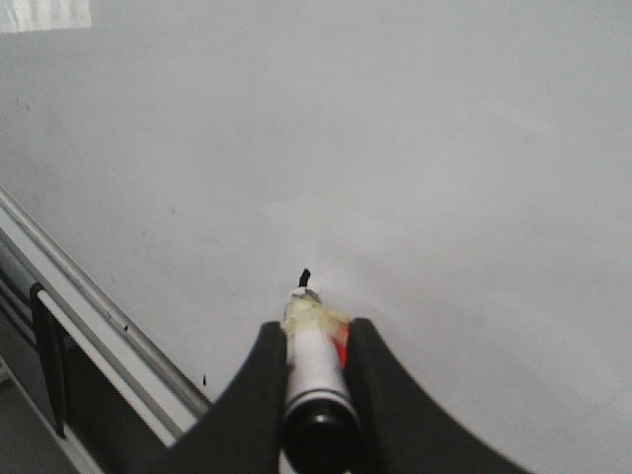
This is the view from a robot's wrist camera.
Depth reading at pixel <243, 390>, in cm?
8.2
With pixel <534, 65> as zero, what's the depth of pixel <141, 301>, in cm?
18.8
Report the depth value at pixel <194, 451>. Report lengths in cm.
6.5
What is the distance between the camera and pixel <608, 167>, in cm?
11.8
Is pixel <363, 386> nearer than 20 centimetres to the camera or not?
Yes
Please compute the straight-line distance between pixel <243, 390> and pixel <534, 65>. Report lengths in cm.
10.2
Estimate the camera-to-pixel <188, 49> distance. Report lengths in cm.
19.9
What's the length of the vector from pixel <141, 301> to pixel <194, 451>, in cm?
26.3
